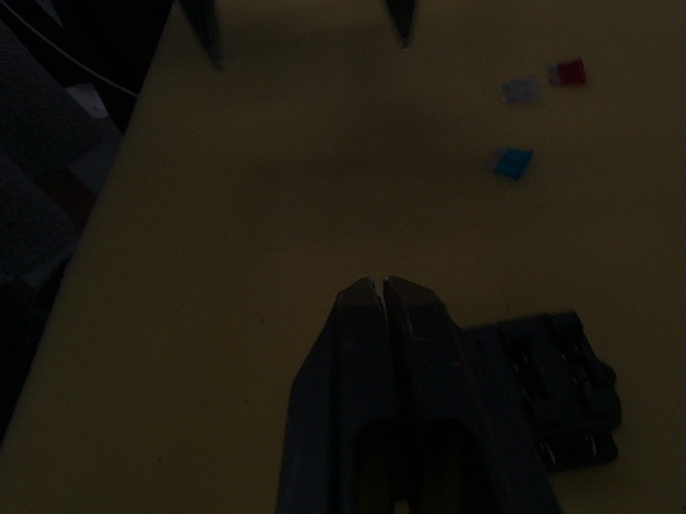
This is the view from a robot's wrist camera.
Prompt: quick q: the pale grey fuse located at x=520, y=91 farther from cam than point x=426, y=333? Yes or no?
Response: yes

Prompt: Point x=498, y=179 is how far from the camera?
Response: 210 millimeters

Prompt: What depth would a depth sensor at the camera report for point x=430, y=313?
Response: 74 millimeters

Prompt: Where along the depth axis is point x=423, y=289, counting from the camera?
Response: 86 millimeters

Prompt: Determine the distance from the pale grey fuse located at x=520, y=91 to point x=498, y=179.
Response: 71 millimeters

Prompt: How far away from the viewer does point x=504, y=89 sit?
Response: 246 millimeters

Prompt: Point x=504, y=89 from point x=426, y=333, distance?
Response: 223 millimeters

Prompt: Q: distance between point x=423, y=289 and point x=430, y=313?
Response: 13 millimeters

